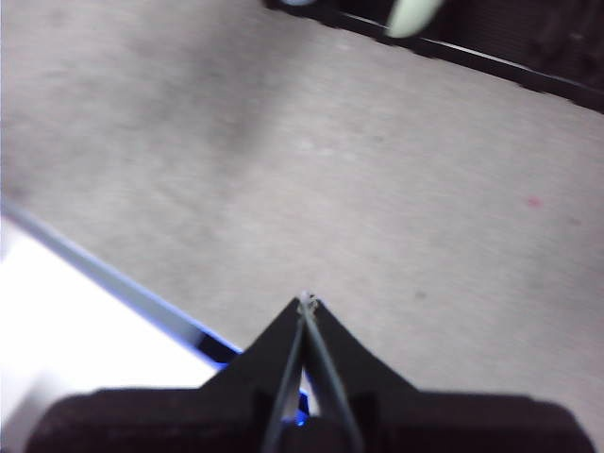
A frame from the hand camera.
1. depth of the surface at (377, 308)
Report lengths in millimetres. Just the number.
403
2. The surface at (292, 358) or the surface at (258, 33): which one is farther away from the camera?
surface at (258, 33)
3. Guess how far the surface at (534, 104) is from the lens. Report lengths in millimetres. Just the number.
415
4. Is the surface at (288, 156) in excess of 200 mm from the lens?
Yes
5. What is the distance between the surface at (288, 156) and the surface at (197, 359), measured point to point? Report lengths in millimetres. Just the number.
232
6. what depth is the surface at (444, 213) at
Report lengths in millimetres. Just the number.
409
